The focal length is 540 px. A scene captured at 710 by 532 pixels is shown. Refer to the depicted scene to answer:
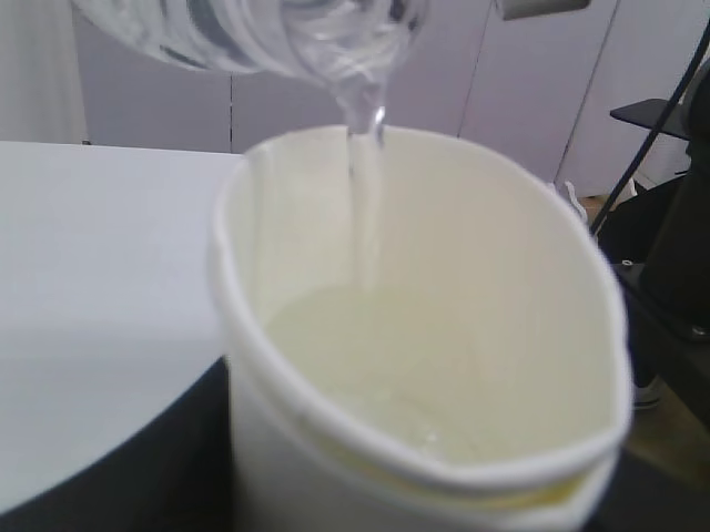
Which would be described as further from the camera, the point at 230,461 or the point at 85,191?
the point at 85,191

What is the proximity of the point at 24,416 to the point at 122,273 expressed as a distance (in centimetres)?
11.3

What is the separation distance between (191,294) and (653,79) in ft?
6.434

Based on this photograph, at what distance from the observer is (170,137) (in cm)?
150.2

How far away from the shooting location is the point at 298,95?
153.1 centimetres

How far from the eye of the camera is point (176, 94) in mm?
1444

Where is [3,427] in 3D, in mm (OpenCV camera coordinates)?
(-157, 80, 246)

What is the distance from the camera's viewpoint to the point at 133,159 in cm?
47.9

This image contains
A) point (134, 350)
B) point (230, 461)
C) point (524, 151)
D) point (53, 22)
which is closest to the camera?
point (230, 461)

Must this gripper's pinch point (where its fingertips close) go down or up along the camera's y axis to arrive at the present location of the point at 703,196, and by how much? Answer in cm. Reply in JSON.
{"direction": "up", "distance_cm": 6.0}

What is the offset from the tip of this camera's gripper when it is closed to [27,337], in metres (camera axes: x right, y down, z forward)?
(-0.176, 0.016, 0.172)

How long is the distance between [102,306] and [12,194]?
0.154 metres

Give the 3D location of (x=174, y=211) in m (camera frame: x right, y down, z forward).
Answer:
(-0.137, -0.028, 0.417)

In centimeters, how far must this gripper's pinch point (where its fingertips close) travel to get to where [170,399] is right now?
18.2

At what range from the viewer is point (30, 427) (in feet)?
0.812

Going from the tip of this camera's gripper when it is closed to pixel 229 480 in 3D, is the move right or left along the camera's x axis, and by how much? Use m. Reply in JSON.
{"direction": "left", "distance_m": 0.024}

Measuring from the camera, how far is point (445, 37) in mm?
1579

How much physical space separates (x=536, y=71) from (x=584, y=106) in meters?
0.246

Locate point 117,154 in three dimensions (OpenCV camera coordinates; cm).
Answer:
(-20.8, -8.2, 48.1)

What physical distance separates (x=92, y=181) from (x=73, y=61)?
1.028m

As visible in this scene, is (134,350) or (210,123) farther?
(210,123)

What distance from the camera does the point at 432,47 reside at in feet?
5.199

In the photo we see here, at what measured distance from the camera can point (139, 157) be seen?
483 millimetres

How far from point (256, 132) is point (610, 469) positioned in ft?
5.115

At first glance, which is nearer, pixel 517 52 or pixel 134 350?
pixel 134 350

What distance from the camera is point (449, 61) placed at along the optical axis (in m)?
1.622

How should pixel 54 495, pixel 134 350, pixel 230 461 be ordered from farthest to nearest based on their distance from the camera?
pixel 134 350 > pixel 230 461 > pixel 54 495
